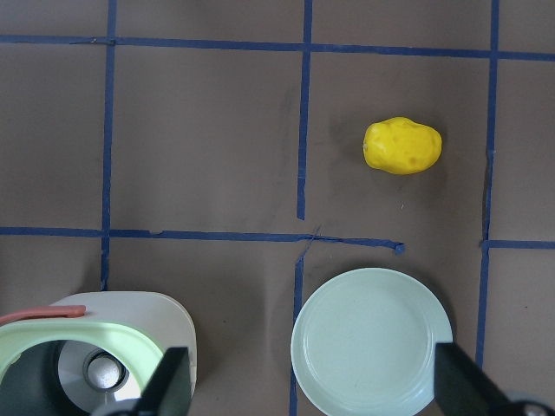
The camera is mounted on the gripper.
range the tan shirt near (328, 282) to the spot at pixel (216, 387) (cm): Tan shirt not found
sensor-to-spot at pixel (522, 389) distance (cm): 52
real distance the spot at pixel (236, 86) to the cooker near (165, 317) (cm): 29
